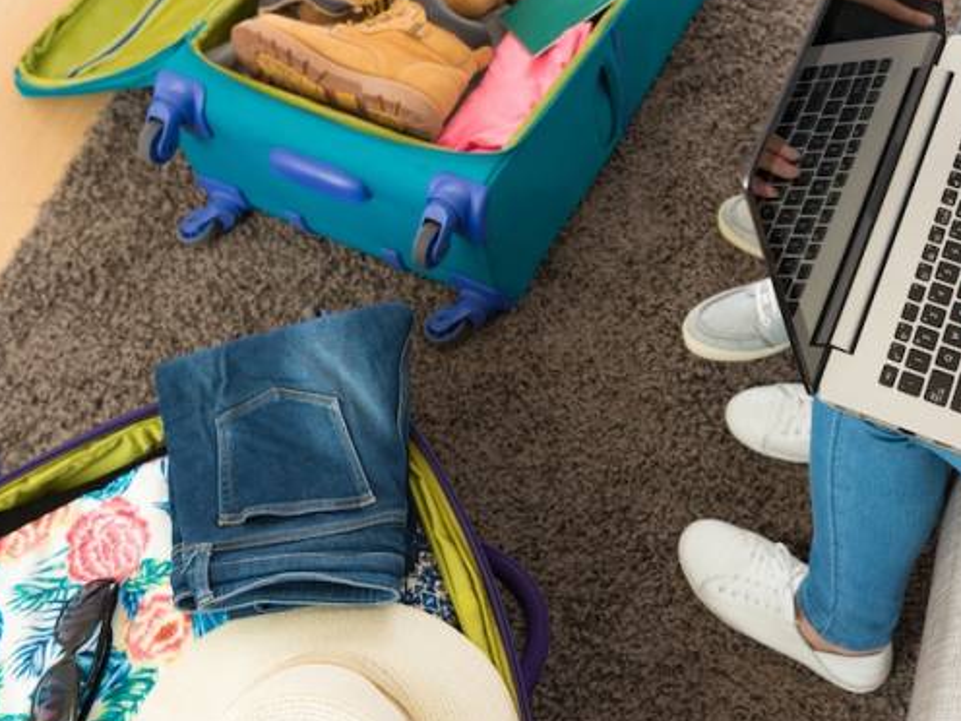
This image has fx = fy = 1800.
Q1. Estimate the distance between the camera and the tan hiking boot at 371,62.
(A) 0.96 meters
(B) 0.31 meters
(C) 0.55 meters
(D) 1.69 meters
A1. (D)

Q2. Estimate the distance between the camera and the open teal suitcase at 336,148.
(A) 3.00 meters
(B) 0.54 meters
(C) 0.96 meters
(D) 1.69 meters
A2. (D)

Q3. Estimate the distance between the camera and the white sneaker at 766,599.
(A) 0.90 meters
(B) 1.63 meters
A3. (B)

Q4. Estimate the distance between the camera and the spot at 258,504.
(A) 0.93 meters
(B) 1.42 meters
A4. (B)

